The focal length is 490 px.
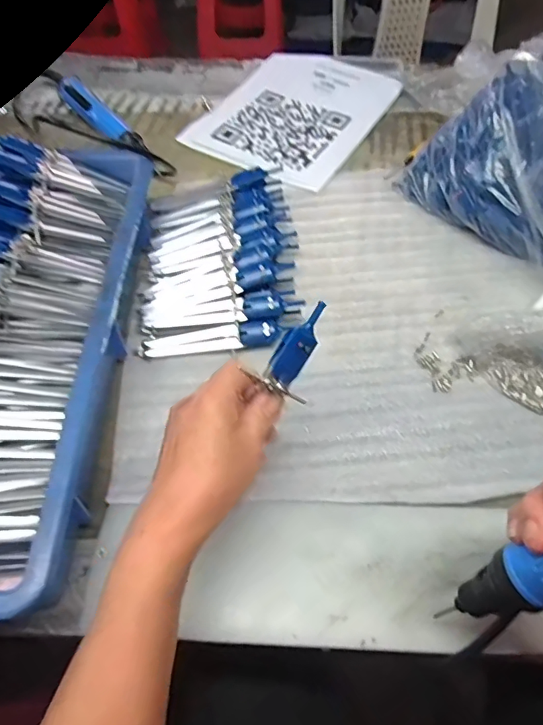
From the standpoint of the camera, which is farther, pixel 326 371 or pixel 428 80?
pixel 428 80

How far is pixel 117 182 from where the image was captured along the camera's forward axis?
0.505 metres

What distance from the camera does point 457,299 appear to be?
487 mm

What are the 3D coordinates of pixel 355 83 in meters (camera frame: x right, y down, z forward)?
(0.126, -0.422, 0.734)

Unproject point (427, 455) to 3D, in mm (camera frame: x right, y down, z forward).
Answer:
(125, 75, 391)

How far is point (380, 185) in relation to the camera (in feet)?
1.949

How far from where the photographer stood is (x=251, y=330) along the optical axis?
1.458 ft

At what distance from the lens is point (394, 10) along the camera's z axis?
1103mm

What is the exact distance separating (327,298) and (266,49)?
2123mm

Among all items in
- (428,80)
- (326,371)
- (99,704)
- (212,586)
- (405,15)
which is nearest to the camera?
(99,704)

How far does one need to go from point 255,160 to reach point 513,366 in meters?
0.406

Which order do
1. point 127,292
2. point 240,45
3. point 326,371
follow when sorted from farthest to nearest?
point 240,45
point 127,292
point 326,371

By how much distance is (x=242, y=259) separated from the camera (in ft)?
1.557

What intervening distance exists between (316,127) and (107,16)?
1.923m

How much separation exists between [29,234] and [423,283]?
381 mm

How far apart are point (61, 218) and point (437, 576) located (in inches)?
17.33

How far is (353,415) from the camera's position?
0.410 metres

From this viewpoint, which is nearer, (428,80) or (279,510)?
(279,510)

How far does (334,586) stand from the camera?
0.331 metres

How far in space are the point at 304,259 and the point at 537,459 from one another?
0.943 ft

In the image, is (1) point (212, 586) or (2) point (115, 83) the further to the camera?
(2) point (115, 83)

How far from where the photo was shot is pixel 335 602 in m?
0.324

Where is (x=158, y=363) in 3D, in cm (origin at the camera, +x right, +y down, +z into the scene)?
(-10.2, 0.1, 44.1)
